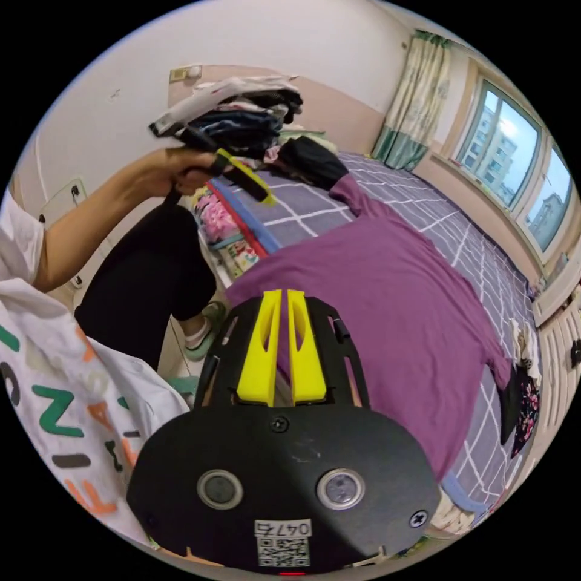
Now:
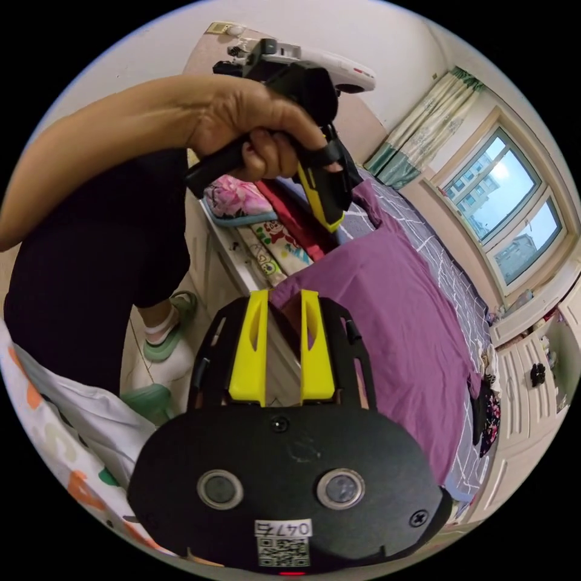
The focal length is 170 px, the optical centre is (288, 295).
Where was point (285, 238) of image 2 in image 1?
[246, 251]
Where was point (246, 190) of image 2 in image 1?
[223, 221]
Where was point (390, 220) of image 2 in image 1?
[379, 206]
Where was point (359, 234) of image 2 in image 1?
[326, 229]
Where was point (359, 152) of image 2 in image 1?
[363, 143]
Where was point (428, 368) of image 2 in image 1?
[401, 351]
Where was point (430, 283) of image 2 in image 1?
[432, 261]
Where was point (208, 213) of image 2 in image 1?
[204, 242]
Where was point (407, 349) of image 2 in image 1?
[360, 329]
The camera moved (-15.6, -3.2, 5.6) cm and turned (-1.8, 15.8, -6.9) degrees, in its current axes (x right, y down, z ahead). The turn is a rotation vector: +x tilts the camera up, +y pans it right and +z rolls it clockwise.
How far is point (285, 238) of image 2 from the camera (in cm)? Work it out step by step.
Same point in image 1: (246, 251)
Lens distortion: small
Corrected for the turn = (246, 251) rotated by (1.8, -15.8, 6.9) degrees = (198, 232)
Disparity in x = 198 - 285 = -87 px
Pixels from centre = 198 - 288 = -90 px
Depth = (focal length * move right - pixels from centre * move ahead) / disparity = (170 * (-15.6) - (-90) * 5.6) / (-87) = (-2652 - (-504)) / (-87) = -2148 / (-87) = 24.7 cm
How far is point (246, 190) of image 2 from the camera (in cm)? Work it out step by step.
Same point in image 1: (223, 221)
Lens distortion: too large to triangulate
Estimated depth ≈ 25.7 cm
